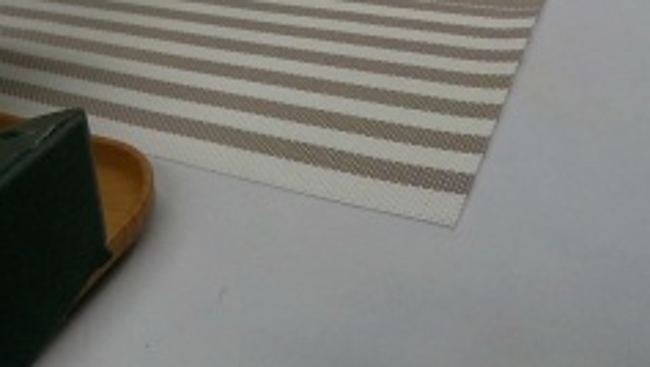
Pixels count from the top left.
<question>Distance from camera to the tray @ (122, 173): does it exceed 50 centimetres?</question>
<answer>nope</answer>
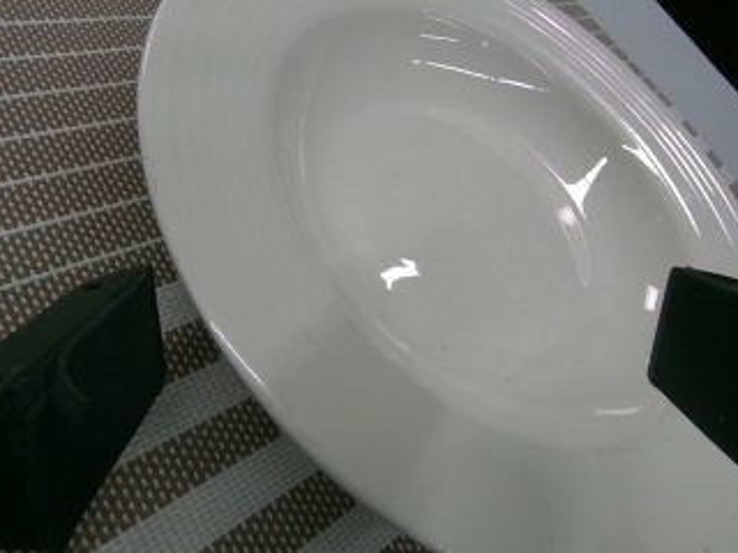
<question>Distance from camera to the plate @ (464, 263): does it exceed 10 centimetres?</question>
<answer>yep</answer>
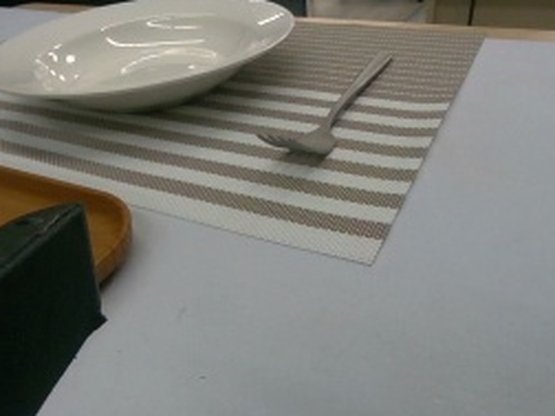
<question>Distance from camera to the plate @ (139, 47): does it exceed 30 centimetres?</question>
<answer>yep</answer>
